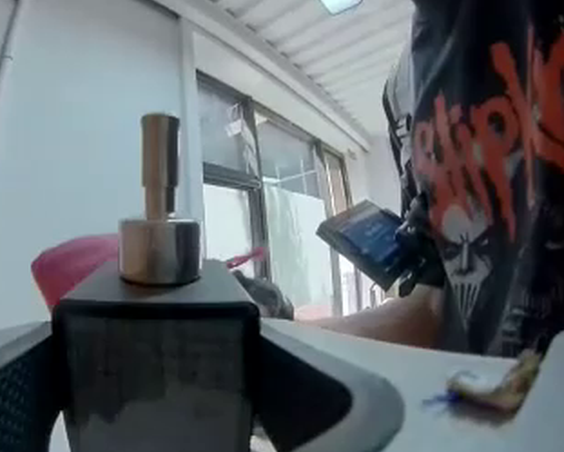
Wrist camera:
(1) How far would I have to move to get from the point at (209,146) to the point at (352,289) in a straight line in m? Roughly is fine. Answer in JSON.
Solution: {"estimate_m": 2.7}
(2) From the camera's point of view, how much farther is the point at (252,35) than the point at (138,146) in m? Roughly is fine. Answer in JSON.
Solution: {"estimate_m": 0.8}
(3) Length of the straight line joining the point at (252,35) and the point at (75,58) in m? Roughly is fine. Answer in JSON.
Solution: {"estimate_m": 1.5}
